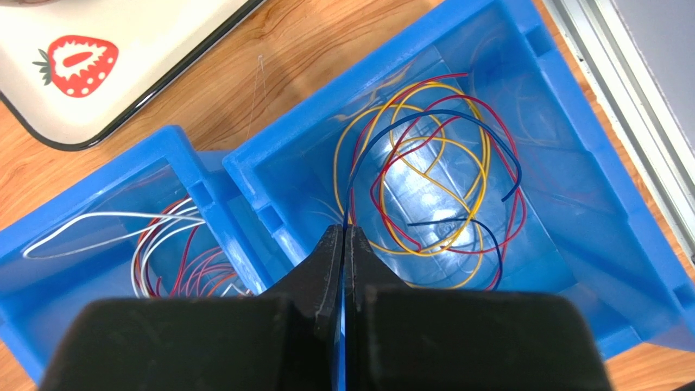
Compare point (487,143) with point (693,170): which one is closer to the camera?
Point (487,143)

Compared with point (657,253), is point (453,239) closer to the camera?
No

Range to point (156,80), in inches?
About 10.6 inches

